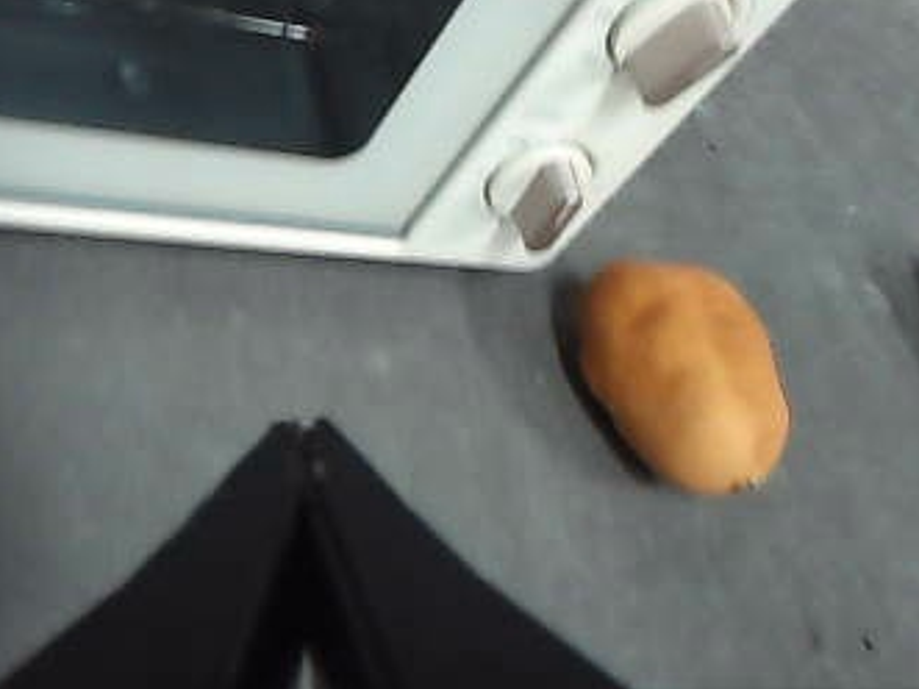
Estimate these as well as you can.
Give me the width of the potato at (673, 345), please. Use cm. About 6.4 cm.
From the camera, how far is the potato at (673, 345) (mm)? About 449 mm.
